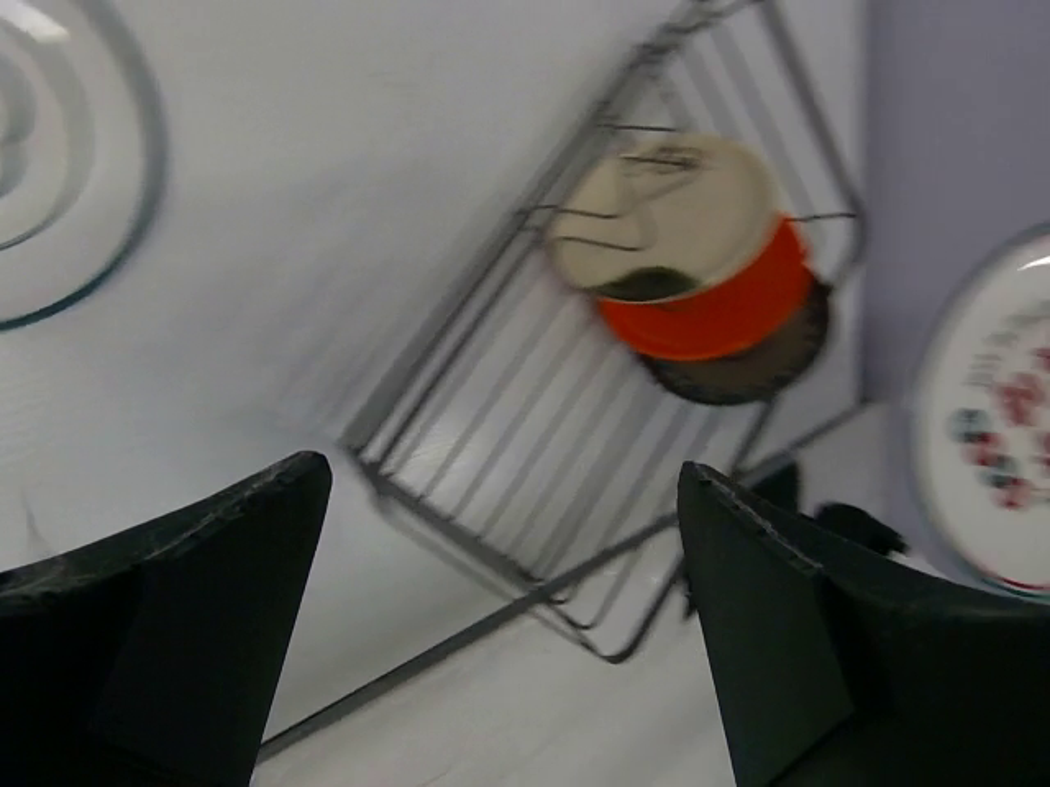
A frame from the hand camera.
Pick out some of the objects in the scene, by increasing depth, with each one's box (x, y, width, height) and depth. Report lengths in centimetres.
- orange spool: [597, 216, 217, 145]; 43.0 cm
- metal wire rack: [345, 0, 518, 705]; 51.7 cm

